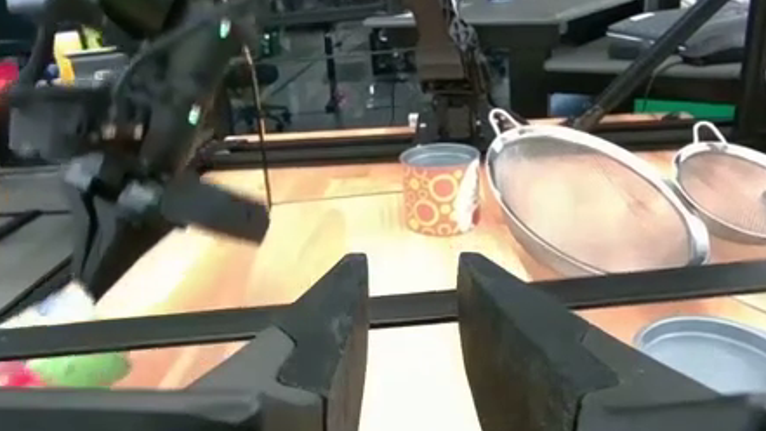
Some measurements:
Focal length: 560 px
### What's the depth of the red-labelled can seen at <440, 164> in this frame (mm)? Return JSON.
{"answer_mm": 451}

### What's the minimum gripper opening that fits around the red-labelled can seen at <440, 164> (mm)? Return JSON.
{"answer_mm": 58}

